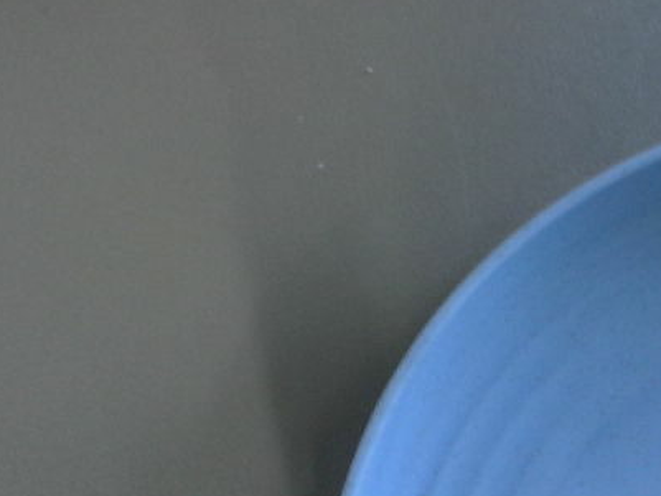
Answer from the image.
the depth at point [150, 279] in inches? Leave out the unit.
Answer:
6.5
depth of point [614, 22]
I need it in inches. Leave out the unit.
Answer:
6.9
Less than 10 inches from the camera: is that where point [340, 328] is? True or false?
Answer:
True
